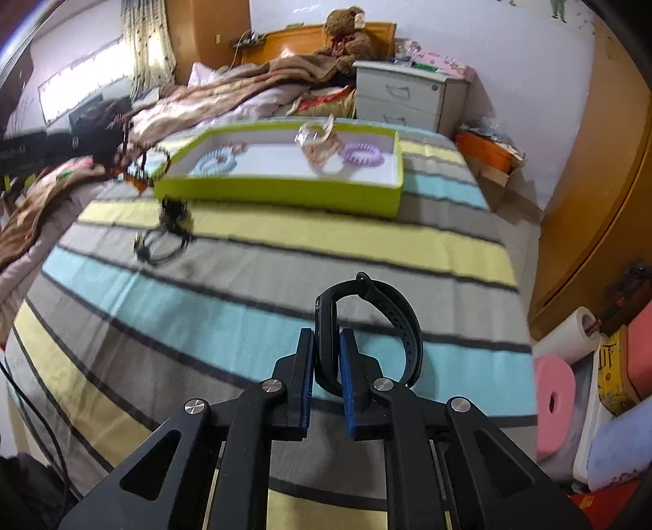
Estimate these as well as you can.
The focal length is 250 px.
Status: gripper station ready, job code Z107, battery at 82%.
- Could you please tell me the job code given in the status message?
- The job code is Z107.
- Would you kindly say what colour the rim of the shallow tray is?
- The rim of the tray is lime green.
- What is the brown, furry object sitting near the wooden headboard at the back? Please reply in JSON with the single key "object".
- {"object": "teddy bear"}
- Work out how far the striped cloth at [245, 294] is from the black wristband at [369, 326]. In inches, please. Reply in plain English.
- The Euclidean distance from the striped cloth at [245, 294] to the black wristband at [369, 326] measures 3.4 inches.
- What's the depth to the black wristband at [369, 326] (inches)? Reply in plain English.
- From where the picture was taken, the black wristband at [369, 326] is about 5.9 inches away.
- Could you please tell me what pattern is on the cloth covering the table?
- The cloth has a pattern of wide stripes.
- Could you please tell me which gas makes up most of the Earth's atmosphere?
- Nitrogen makes up most of the Earth's atmosphere.
